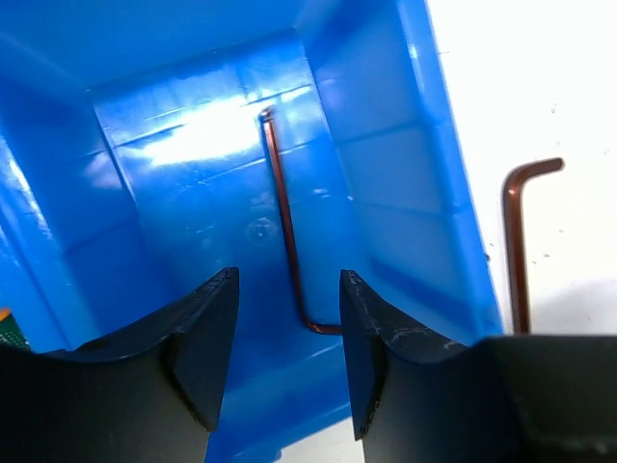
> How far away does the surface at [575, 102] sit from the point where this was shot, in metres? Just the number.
0.27
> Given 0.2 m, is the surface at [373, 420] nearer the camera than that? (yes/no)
Yes
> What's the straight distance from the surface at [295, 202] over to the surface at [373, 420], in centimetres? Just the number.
17
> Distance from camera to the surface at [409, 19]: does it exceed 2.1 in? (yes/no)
Yes
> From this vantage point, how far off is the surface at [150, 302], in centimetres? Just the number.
19
